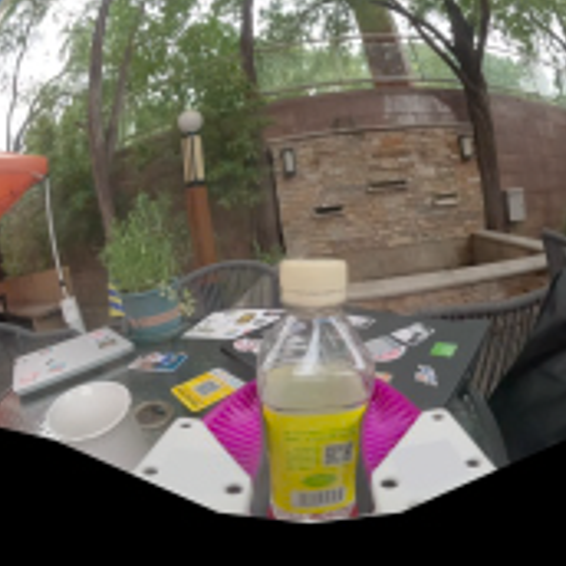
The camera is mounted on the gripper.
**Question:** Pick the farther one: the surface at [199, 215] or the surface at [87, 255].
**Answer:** surface at [87, 255]

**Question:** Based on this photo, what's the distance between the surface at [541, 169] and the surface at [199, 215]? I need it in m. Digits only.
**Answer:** 4.06

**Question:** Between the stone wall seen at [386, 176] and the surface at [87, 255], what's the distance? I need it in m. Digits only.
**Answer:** 3.74

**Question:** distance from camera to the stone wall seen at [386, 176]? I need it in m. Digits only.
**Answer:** 2.76

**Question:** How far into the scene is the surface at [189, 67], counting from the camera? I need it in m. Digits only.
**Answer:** 2.53

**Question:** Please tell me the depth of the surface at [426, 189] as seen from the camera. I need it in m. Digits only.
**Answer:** 2.70

